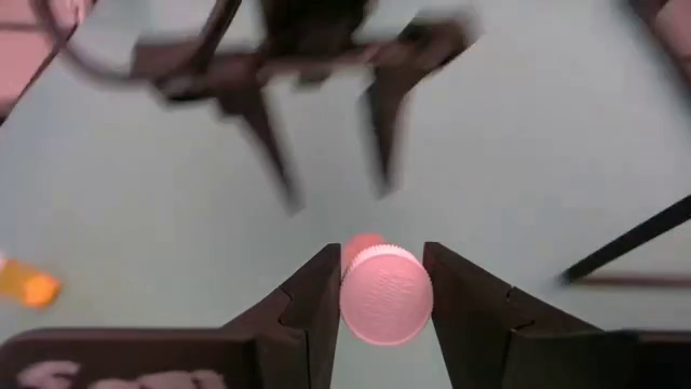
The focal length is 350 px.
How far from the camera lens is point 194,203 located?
12.00 inches

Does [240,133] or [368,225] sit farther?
[240,133]

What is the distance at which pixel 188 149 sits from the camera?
0.335 m

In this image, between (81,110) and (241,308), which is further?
(81,110)

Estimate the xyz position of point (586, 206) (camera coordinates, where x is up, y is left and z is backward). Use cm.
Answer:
(-1.0, -21.6, -31.1)

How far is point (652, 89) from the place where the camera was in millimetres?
390

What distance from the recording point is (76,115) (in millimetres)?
354

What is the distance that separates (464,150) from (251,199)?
8.19 inches

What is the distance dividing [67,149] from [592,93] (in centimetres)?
55.0

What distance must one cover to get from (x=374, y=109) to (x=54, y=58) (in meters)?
0.412

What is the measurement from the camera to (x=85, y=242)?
0.285 m

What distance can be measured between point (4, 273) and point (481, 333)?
29.1cm

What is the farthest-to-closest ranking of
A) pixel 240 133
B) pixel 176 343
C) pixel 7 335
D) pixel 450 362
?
pixel 240 133, pixel 7 335, pixel 450 362, pixel 176 343

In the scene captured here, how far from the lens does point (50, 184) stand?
1.024 ft

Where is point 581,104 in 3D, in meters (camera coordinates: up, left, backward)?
(0.100, -0.255, -0.376)

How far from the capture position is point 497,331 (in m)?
0.062

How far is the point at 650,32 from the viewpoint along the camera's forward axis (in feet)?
1.443

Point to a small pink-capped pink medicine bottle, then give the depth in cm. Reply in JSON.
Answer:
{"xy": [385, 294], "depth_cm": 9.2}
